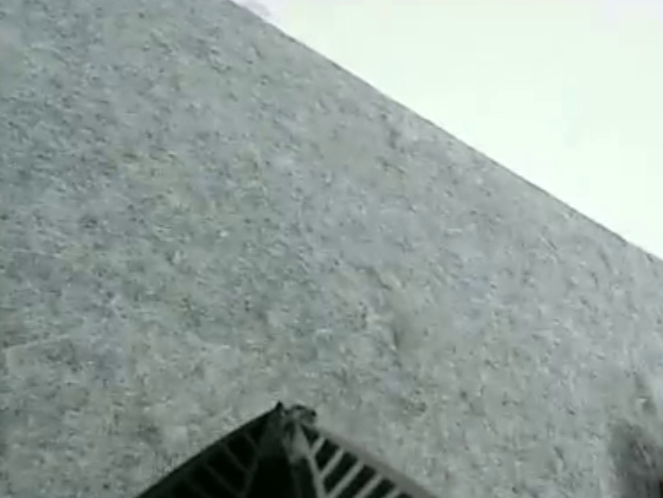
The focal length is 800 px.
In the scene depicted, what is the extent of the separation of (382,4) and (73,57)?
0.18 metres

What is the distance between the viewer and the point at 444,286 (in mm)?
378

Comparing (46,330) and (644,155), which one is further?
(644,155)

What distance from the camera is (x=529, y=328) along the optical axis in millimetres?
398

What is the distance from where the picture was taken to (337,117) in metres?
0.43

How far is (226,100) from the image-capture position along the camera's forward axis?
378 millimetres

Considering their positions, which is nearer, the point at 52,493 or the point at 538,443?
the point at 52,493

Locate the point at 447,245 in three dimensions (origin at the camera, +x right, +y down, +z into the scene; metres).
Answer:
(0.059, -0.002, 0.406)

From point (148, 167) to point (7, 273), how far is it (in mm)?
86

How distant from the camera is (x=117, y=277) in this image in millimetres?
266

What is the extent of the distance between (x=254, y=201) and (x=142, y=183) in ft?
0.17

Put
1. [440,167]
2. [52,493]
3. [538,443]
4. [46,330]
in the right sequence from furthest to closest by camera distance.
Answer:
1. [440,167]
2. [538,443]
3. [46,330]
4. [52,493]

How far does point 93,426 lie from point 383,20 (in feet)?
1.01

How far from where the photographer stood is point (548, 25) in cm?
45.7

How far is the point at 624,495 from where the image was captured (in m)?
0.35

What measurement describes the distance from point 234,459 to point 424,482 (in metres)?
0.17

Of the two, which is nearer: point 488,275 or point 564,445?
point 564,445

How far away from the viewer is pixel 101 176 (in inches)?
11.63

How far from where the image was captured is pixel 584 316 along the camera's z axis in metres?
0.44

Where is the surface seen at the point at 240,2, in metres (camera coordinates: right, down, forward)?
(-0.050, -0.133, 0.449)

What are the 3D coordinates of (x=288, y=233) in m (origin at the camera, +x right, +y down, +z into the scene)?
(-0.018, -0.007, 0.336)

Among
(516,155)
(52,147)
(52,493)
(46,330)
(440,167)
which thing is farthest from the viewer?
(516,155)

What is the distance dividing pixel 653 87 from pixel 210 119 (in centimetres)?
27.5
